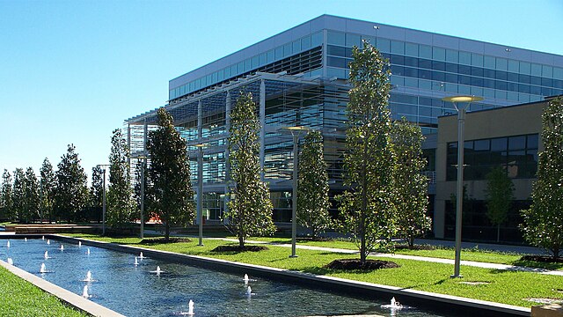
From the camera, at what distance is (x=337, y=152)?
49594 mm

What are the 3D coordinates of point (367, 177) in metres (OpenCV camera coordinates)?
(2.96, 0.65, 19.70)

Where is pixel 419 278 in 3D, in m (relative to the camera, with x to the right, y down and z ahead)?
(3.98, 3.47, 16.50)

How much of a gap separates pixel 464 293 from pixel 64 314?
358 inches

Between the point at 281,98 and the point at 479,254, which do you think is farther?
the point at 281,98

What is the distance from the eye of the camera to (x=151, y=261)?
2467 centimetres

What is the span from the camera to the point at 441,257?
904 inches

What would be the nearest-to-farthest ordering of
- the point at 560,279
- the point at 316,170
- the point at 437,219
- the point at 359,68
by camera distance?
1. the point at 560,279
2. the point at 359,68
3. the point at 316,170
4. the point at 437,219

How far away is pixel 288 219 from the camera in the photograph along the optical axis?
5219 cm

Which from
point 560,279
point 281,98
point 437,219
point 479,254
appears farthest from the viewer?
point 281,98

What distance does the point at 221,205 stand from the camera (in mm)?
63125

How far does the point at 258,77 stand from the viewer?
46.8 meters

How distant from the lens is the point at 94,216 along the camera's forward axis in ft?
191

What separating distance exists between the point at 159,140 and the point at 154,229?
20108 mm

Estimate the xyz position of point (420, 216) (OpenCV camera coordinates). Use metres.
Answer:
(6.69, 2.78, 27.53)

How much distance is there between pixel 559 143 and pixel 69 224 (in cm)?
4517

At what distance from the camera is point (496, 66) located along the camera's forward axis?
2256 inches

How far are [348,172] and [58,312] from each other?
11882mm

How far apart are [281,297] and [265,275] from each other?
3.67 m

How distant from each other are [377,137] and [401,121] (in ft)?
40.0

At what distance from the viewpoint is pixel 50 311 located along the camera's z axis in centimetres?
1062

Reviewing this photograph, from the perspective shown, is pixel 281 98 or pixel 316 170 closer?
pixel 316 170
